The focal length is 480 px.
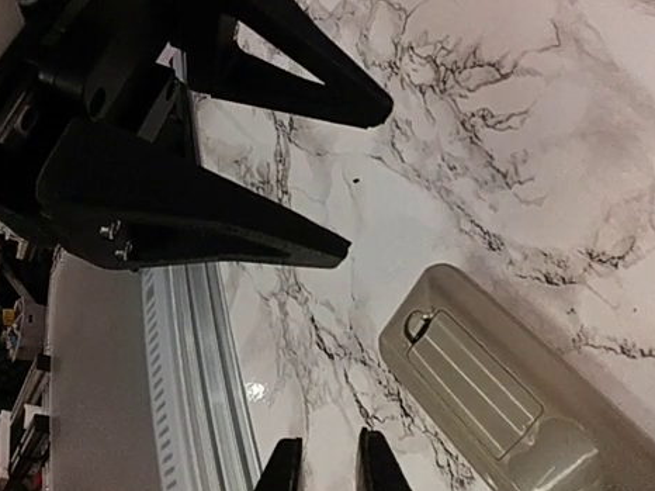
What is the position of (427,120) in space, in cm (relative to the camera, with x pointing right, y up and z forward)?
(5.1, 6.3, 23.5)

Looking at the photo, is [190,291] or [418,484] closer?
[418,484]

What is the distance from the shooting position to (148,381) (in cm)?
39.0

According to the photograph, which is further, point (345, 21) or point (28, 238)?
point (345, 21)

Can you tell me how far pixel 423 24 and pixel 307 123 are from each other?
102 millimetres

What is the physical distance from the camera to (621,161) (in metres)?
0.155

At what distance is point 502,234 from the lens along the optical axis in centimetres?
18.8

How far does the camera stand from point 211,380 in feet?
1.041

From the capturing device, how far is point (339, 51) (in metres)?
0.132

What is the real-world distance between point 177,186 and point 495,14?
0.639 feet

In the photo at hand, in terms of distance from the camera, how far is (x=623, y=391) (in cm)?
13.6

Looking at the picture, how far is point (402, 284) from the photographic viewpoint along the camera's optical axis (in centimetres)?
22.0

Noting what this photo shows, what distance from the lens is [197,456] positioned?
0.305m

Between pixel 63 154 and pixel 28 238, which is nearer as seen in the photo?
pixel 63 154

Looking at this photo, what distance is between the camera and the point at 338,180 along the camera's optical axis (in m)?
0.275

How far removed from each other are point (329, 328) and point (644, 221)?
158mm

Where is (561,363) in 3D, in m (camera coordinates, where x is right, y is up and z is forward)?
(0.076, -0.039, 0.143)

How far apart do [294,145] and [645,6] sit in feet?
0.755

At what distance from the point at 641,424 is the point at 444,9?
8.96 inches

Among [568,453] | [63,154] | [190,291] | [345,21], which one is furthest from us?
[190,291]

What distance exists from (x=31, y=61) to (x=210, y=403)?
0.263m

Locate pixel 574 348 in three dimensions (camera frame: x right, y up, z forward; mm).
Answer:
(87, -37, 154)

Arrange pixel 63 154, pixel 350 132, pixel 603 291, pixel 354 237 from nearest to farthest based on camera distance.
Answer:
pixel 63 154 → pixel 603 291 → pixel 354 237 → pixel 350 132
